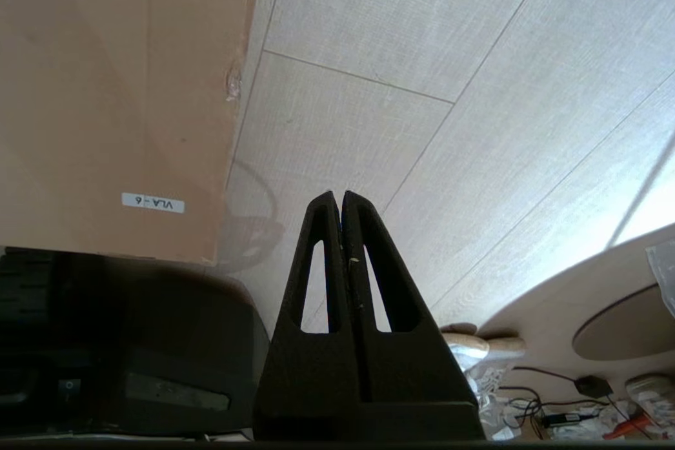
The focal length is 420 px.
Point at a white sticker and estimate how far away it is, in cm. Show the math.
Location: (135, 200)
Edge pixels: (122, 198), (184, 207)
Apparent span = √((184 − 122)² + (207 − 198)²) = 63 px
True span ≈ 4.0 cm
Distance = focal length × true span ÷ apparent span = 420 × 4.0 ÷ 63 = 26.7 cm
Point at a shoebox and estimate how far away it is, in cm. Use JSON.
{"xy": [66, 84], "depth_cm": 22.5}
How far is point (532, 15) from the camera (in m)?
0.360
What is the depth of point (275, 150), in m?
0.454
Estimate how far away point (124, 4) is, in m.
0.202
